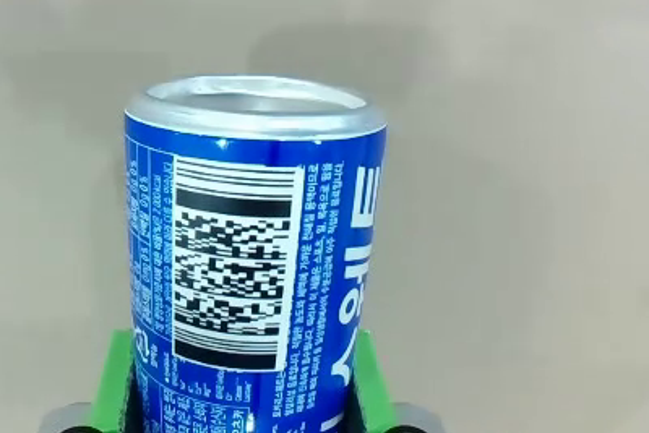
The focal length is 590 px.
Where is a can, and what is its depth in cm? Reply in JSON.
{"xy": [255, 171], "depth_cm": 9.6}
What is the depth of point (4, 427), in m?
0.218
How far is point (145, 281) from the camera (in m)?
0.110
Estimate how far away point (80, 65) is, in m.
0.166
